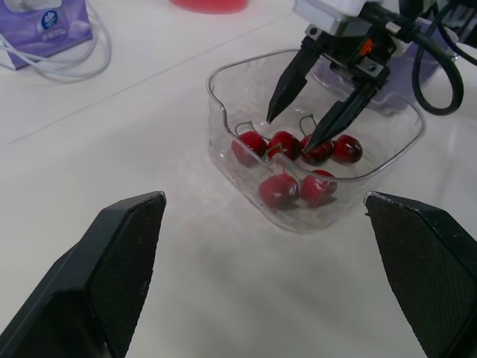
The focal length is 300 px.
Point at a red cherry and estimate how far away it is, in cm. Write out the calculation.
Pixel: (348, 149)
Endpoints: (335, 147), (362, 152)
Span in pixels = sqrt((362 - 335)**2 + (152 - 147)**2) = 27 px
Real span ~ 2.6 cm
Distance = focal length * real span / span in pixels = 300 * 2.6 / 27 = 28.9 cm
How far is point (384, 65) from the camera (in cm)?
21.7
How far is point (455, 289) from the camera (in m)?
0.061
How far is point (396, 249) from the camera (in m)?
0.084
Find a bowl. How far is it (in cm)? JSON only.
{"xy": [303, 201], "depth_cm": 23.1}
